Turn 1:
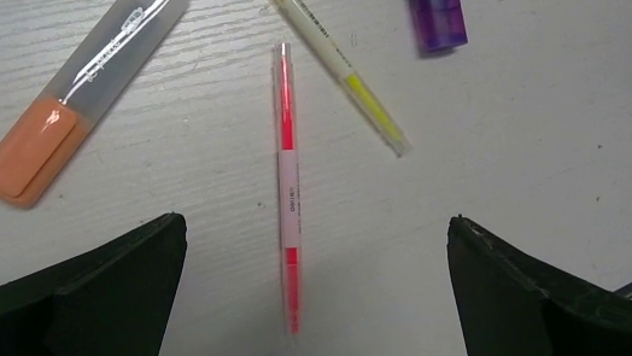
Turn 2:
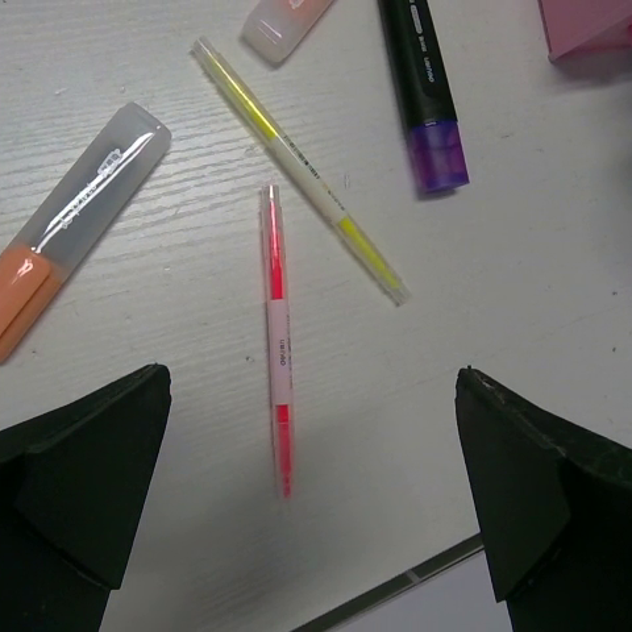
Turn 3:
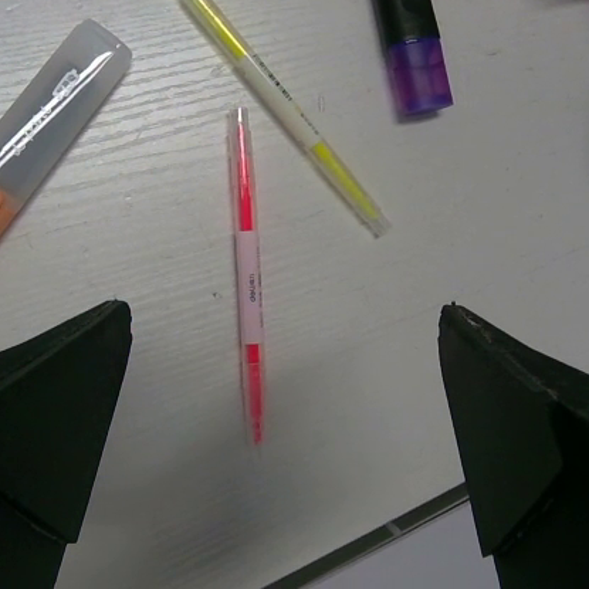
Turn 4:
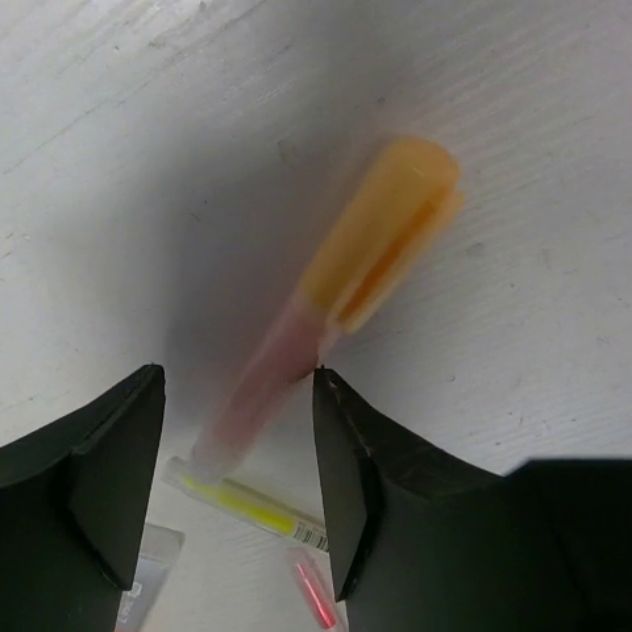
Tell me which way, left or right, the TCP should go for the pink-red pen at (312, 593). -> right
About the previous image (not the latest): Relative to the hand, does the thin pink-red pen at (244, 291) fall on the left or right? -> left
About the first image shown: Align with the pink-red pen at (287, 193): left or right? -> left
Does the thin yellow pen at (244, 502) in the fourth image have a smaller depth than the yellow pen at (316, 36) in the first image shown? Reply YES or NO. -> YES
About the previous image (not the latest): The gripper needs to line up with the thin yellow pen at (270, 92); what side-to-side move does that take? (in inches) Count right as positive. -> -0.4
